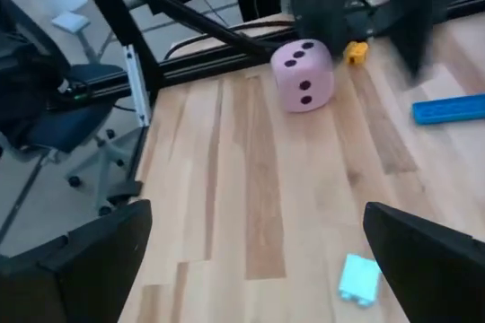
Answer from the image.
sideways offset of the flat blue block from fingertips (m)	right: 0.281
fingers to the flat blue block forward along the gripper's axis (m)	0.278
